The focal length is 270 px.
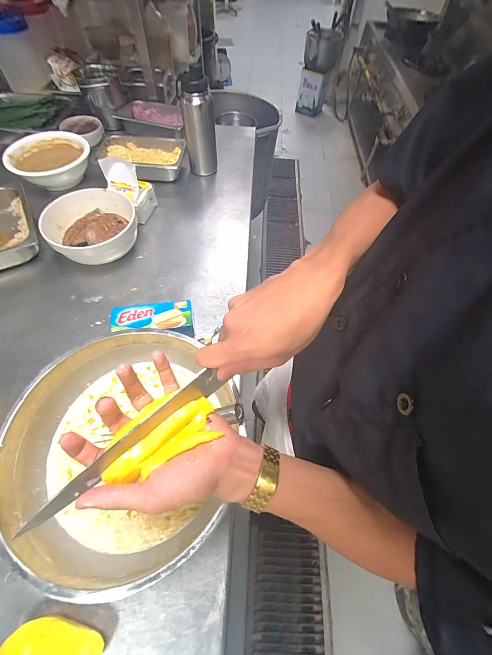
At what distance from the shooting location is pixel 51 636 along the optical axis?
31.9 centimetres

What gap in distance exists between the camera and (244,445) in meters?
0.28

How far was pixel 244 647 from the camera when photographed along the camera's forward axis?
35.39 inches

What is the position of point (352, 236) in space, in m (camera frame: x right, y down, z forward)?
(0.112, -0.095, 0.285)

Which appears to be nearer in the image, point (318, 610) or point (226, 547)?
point (226, 547)

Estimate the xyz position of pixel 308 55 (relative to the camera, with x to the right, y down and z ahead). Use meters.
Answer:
(0.420, -1.817, 1.813)

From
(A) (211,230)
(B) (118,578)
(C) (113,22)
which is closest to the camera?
(B) (118,578)

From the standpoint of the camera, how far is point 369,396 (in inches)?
9.11

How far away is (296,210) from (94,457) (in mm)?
2019

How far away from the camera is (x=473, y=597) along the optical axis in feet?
0.57

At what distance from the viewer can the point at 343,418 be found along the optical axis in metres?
0.26

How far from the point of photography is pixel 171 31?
1.03 meters

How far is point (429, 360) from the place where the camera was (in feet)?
0.59

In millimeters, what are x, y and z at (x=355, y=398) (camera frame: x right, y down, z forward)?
(98, 64, 245)

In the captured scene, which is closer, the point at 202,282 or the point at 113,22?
the point at 202,282

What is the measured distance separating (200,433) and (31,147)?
102.4cm

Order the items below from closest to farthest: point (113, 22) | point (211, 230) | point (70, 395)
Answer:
1. point (70, 395)
2. point (211, 230)
3. point (113, 22)

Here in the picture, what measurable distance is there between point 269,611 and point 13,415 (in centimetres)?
112.5

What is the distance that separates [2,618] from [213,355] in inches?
17.95

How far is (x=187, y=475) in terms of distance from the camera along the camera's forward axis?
234mm

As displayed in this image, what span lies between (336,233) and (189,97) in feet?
2.18

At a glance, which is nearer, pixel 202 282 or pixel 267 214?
pixel 202 282

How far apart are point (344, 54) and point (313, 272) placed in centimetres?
271.9
